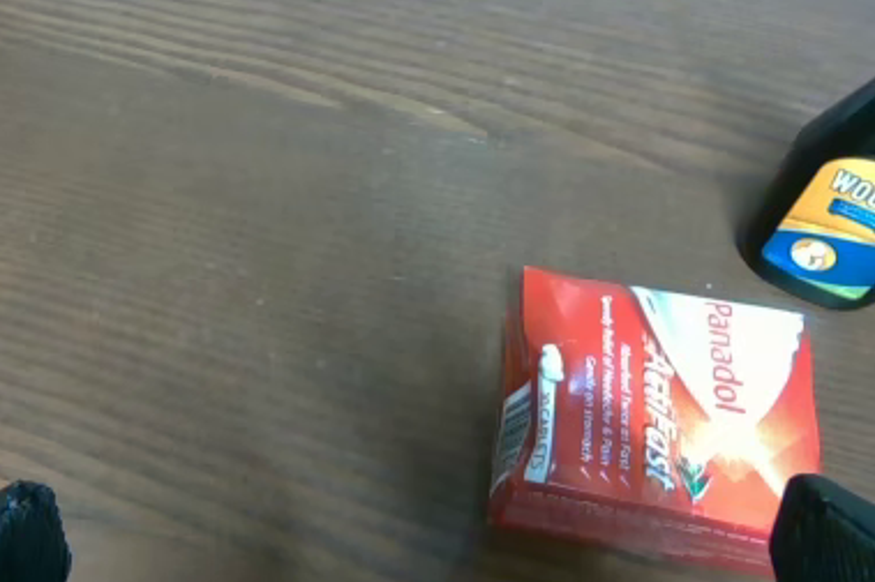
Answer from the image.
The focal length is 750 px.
The red Panadol box sits 194 millimetres from the camera.
The span of the red Panadol box from edge to edge is 82 millimetres.
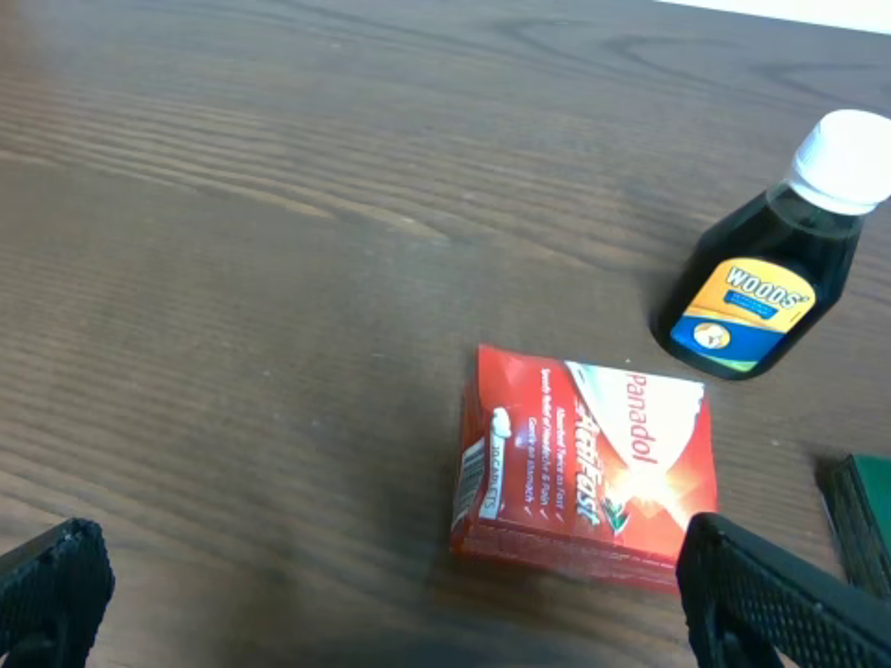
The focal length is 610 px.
The red box sits 194 millimetres from the camera.
The span of the red box from edge to edge is 83 millimetres.
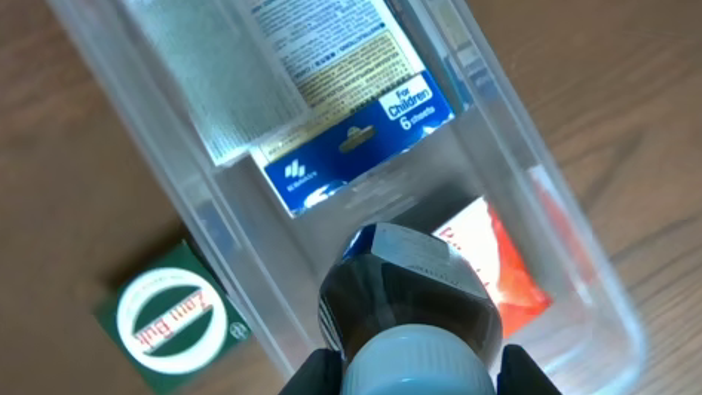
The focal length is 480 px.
The small green box at <172, 322> sits 255 millimetres from the camera.
The span of the small green box at <172, 322> from edge to edge is 63 millimetres.
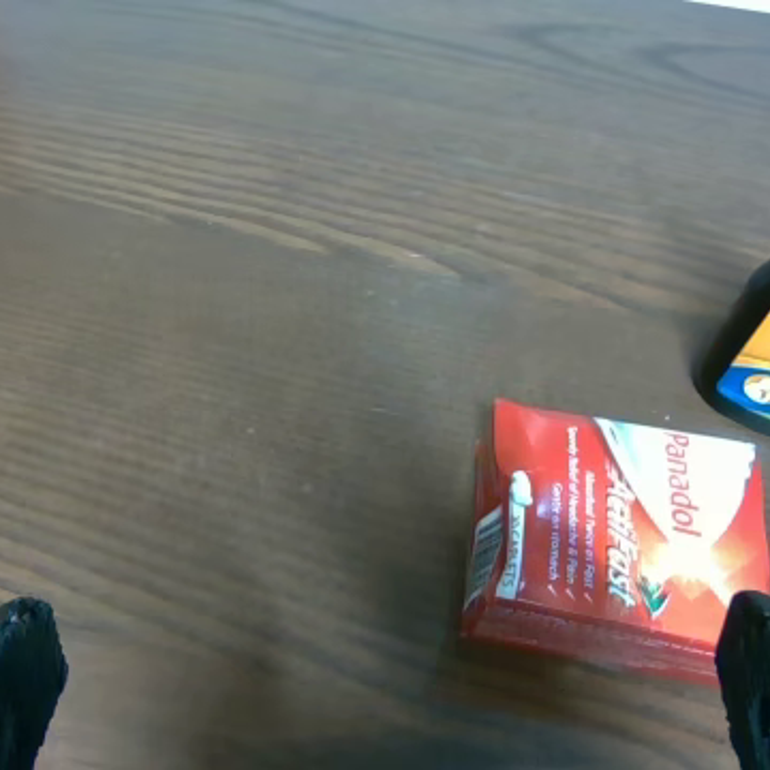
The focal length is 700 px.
The red box sits 200 millimetres from the camera.
